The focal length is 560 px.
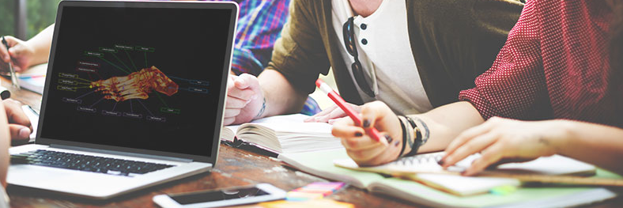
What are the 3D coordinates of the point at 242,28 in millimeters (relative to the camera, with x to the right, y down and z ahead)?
(-206, -223, 1673)

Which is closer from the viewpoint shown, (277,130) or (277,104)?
(277,130)

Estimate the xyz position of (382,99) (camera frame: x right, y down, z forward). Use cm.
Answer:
(18, -1, 140)

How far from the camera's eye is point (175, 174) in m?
0.73

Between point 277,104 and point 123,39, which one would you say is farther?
point 277,104

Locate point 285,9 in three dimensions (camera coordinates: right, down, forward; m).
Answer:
(-0.08, -0.29, 1.76)

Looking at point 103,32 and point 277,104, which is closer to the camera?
point 103,32

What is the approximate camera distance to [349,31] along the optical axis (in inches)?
52.6

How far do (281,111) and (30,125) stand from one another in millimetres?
584

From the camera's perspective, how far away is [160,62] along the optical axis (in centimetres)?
86

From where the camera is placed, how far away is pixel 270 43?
66.2 inches

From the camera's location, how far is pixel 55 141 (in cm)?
89

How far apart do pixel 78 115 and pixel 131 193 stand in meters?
0.27

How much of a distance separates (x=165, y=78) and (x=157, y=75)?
0.01m

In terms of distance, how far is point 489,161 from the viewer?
0.69 meters

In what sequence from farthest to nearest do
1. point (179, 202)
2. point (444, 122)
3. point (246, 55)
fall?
1. point (246, 55)
2. point (444, 122)
3. point (179, 202)

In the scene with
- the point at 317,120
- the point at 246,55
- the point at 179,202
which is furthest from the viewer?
the point at 246,55

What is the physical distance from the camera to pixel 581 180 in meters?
0.67

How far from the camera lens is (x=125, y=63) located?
0.87 m

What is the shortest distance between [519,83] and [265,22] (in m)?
0.90

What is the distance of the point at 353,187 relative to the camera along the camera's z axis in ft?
2.35

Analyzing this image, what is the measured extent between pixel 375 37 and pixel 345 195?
0.68m

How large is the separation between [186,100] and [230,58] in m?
0.09
